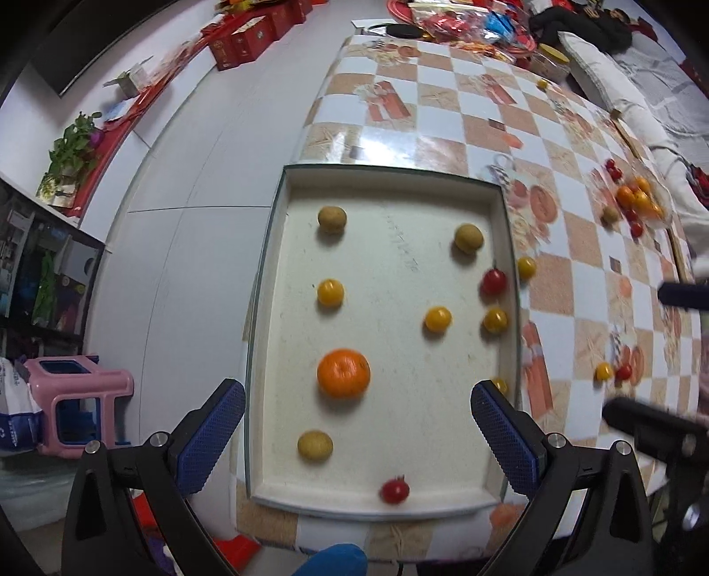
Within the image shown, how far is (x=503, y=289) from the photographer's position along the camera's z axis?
217 mm

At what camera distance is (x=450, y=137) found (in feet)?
0.91

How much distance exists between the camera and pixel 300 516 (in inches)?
7.48

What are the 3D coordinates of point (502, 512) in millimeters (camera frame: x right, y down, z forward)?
(145, 209, 183)

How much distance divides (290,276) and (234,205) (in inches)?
33.65

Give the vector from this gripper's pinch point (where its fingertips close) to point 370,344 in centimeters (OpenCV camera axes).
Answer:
(1.1, -0.1, 9.0)

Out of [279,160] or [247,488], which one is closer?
[247,488]

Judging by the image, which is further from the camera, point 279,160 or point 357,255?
point 279,160

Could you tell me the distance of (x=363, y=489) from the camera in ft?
0.64

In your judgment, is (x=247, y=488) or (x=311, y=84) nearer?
(x=247, y=488)

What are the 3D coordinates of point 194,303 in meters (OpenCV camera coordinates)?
(-0.570, 0.004, 0.837)

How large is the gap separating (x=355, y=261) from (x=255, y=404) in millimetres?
146

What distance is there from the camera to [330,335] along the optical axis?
0.730ft

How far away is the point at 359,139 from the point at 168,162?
1.30 meters

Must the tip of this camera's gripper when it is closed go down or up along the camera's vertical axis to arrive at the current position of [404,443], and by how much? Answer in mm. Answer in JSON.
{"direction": "down", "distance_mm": 82}

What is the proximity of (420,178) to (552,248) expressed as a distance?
0.544ft

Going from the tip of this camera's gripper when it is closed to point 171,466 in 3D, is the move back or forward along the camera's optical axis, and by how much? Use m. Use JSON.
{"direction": "back", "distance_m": 0.076}

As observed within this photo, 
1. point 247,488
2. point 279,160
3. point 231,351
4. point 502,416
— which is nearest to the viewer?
point 502,416

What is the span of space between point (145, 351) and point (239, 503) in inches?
36.82

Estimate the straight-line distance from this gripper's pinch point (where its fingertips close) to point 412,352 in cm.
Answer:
10.0

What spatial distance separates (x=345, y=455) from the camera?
20.2 centimetres

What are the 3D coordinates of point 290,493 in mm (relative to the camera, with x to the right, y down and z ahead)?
(-57, 162, 186)

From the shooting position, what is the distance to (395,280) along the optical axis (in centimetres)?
23.2

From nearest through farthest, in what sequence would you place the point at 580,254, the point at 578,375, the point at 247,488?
the point at 247,488
the point at 578,375
the point at 580,254

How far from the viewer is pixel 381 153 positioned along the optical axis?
272 millimetres

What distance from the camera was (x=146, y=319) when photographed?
83.7cm

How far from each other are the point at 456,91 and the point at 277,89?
124.5 centimetres
